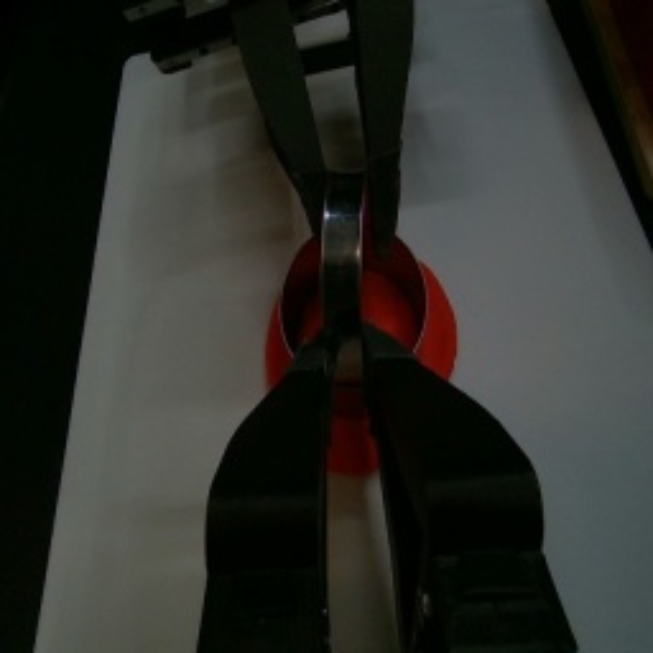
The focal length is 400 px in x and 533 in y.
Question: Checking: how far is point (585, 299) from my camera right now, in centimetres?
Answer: 16.4 cm

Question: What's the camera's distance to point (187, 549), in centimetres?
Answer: 15.1 cm

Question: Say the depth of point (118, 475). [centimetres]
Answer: 16.2 cm

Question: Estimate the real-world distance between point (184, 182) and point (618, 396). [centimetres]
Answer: 20.6 cm

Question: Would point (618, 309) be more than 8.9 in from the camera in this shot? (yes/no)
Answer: no

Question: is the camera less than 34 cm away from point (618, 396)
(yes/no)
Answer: yes

